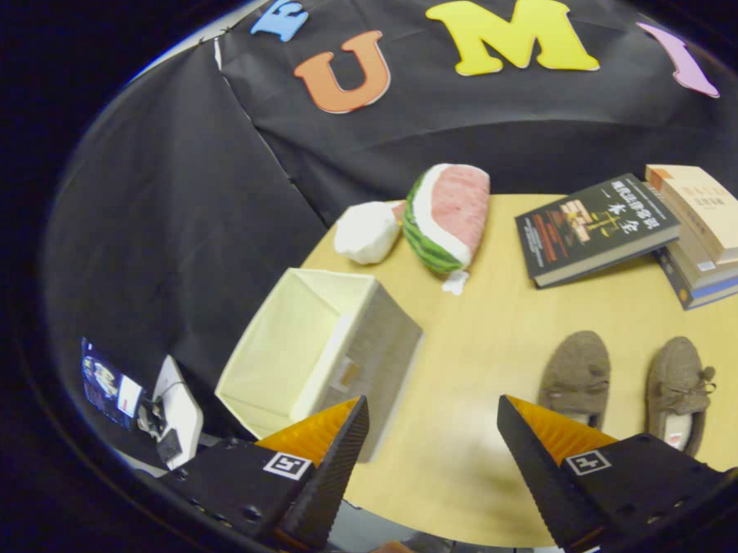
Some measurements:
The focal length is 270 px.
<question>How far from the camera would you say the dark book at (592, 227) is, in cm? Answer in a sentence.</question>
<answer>The range from the camera to the dark book at (592, 227) is 29.0 centimetres.</answer>
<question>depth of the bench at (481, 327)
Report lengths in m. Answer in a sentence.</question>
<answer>From the viewpoint of this photo, the bench at (481, 327) is 0.371 metres away.</answer>
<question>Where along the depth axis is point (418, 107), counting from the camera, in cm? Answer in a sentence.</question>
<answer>The camera is separated from point (418, 107) by 57.0 centimetres.</answer>
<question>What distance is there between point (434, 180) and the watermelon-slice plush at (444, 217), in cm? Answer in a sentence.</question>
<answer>Point (434, 180) and the watermelon-slice plush at (444, 217) sit about 11.1 centimetres from each other.</answer>
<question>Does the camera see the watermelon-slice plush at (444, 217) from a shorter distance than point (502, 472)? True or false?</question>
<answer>false</answer>
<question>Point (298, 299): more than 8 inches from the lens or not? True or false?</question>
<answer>true</answer>
